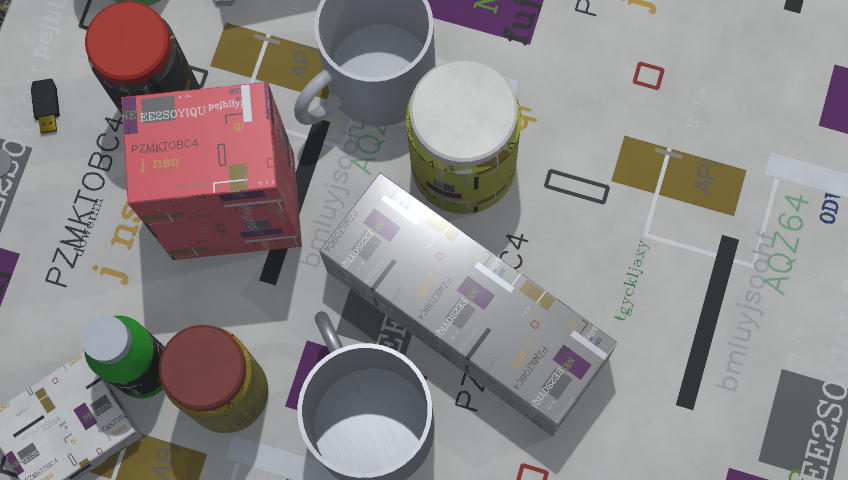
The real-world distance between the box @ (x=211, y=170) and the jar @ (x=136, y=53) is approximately 10.8 centimeters.
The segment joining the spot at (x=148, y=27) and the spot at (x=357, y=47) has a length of 19.2 centimeters.
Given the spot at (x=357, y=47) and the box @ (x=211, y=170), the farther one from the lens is the spot at (x=357, y=47).
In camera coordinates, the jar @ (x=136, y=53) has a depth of 105.6 centimeters.
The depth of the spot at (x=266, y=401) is 113.2 centimeters.
